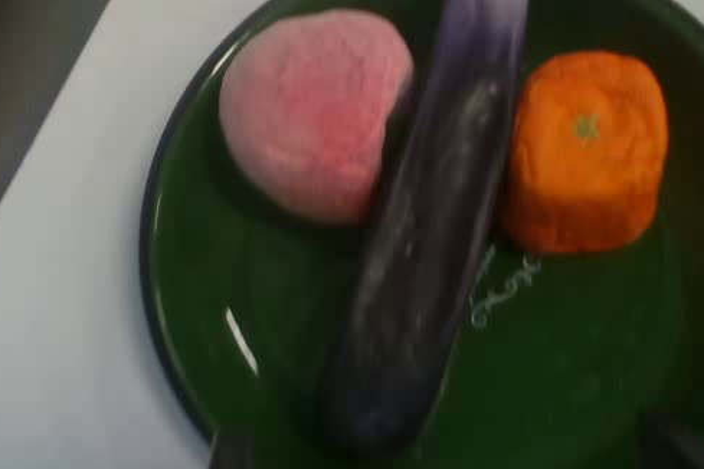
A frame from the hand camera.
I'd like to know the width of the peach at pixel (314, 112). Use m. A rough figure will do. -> Approximately 0.06 m
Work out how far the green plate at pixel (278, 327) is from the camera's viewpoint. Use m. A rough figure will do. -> Approximately 0.33 m
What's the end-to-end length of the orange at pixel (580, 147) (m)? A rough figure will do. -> Approximately 0.07 m
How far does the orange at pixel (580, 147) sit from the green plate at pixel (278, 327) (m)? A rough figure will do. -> Approximately 0.12 m
